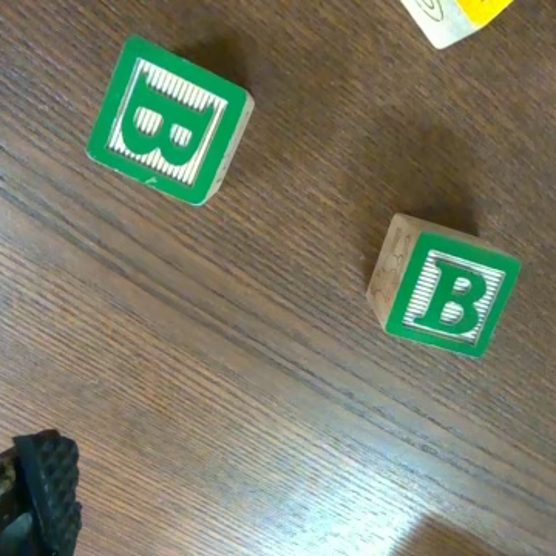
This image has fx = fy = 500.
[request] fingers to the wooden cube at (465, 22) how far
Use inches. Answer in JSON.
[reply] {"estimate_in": 4.1}
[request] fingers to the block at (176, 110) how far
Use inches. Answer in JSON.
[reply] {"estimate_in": 3.3}
